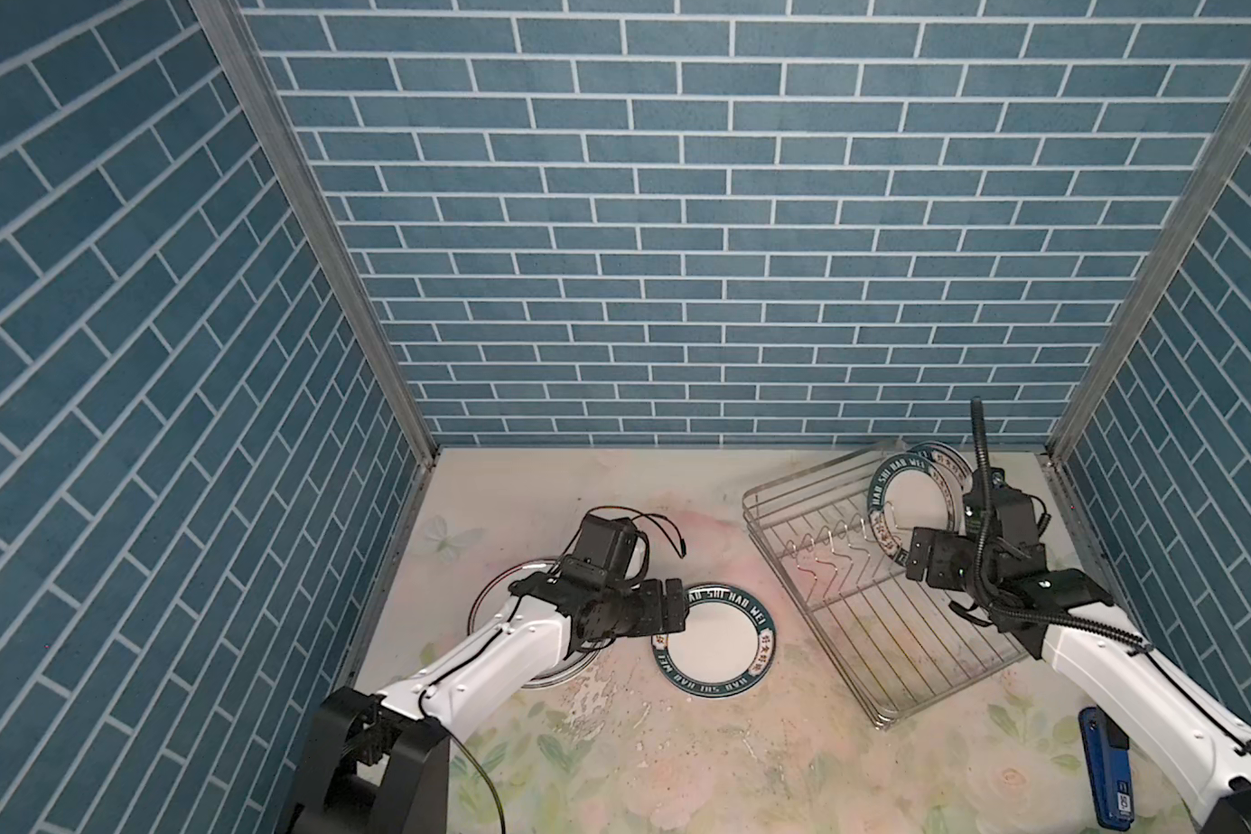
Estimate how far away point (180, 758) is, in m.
0.694
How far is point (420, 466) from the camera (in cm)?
126.8
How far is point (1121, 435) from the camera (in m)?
1.094
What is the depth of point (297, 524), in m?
0.891
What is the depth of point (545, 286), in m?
1.013
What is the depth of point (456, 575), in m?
1.077
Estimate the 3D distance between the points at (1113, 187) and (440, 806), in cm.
107.3
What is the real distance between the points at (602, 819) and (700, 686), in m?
0.206
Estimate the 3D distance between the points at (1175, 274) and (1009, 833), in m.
0.819
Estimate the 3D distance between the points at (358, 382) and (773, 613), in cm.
74.8
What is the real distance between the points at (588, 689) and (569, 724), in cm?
5.5
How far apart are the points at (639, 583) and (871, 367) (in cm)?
59.0
